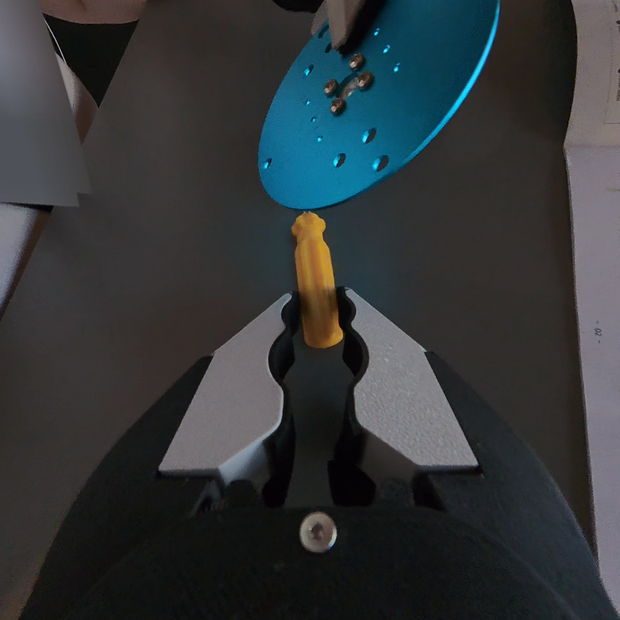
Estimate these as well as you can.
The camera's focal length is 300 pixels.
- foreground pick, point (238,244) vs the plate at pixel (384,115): The plate at pixel (384,115)
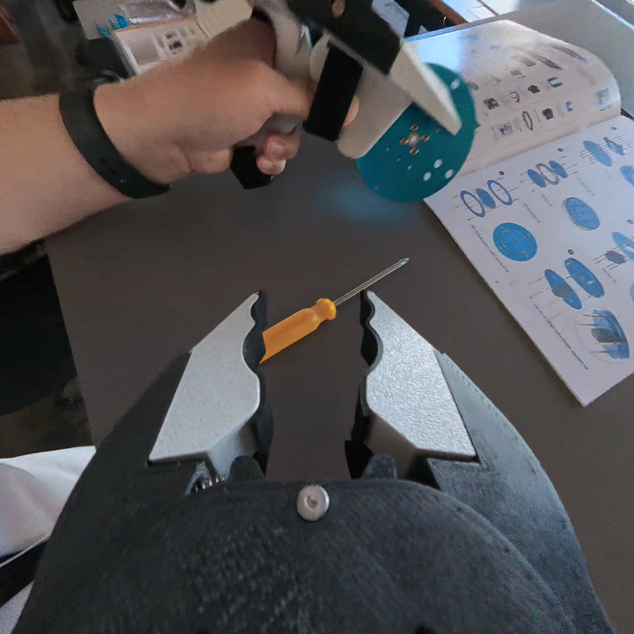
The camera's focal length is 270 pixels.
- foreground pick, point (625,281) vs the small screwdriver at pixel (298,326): The small screwdriver at pixel (298,326)
